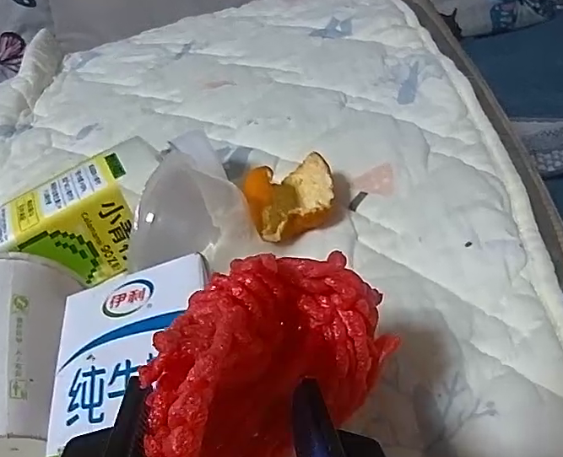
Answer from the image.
How far from the camera would you say the spot at pixel (462, 317) is?
202mm.

distance from camera to the spot at pixel (425, 132)?
297mm.

What's the distance from my viewpoint to the spot at pixel (58, 237)?
237mm.

distance the spot at pixel (135, 28) and the spot at pixel (58, 237)
984mm.

